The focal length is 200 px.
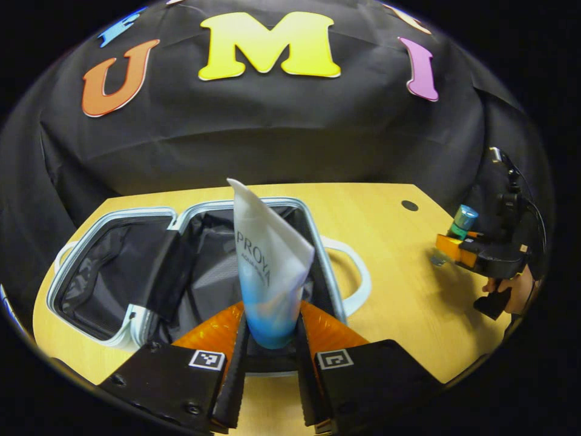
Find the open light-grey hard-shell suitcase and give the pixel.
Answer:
(114, 327)

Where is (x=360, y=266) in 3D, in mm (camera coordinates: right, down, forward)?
(97, 76, 245)

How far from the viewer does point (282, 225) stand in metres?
0.08

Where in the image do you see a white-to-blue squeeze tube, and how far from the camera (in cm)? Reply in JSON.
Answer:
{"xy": [269, 272], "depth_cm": 7.9}

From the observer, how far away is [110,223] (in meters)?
0.27

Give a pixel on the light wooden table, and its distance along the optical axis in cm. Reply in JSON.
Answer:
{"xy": [404, 291], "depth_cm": 25.0}

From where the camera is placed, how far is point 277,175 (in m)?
0.50

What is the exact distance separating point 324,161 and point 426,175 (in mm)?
398

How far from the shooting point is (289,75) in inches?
12.88

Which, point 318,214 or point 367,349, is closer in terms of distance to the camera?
point 367,349

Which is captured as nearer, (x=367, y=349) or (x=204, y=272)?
(x=367, y=349)

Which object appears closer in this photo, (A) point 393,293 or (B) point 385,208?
(A) point 393,293

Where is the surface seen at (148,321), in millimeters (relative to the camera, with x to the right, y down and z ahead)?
(-150, 128, 135)

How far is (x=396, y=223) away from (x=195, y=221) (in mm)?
419

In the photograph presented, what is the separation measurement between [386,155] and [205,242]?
0.53m

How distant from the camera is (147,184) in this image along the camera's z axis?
44.3 centimetres

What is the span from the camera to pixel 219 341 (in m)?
0.07

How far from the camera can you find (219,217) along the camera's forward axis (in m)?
0.33

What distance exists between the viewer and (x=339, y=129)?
0.43m

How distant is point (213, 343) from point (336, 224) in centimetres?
33.9
